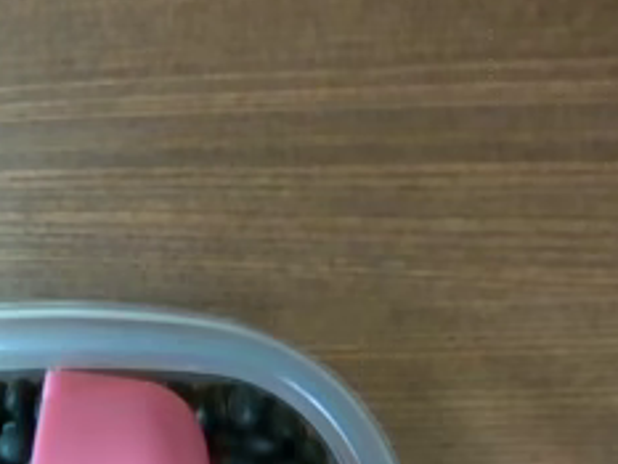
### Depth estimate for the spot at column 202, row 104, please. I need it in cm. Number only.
25.1

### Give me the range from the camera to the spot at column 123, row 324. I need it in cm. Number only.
17.3

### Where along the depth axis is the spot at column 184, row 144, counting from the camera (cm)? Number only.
25.0

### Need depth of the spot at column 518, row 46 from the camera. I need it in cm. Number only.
25.1

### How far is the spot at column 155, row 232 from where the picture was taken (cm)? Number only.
24.7

